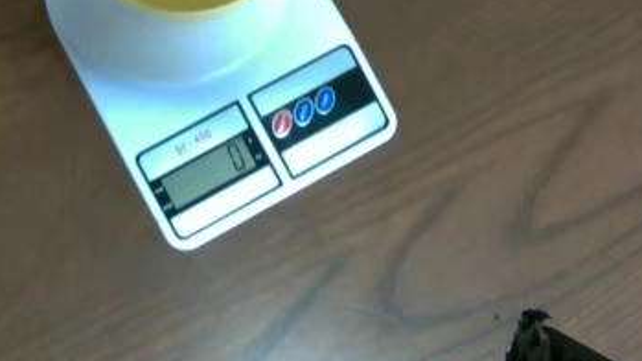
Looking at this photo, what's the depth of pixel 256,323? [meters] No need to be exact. 0.35 m
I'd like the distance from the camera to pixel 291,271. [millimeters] 355 mm
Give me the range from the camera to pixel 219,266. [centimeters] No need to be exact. 35 cm
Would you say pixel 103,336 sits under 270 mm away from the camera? no
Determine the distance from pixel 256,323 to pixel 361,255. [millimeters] 73 mm
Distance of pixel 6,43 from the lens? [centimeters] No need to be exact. 34 cm
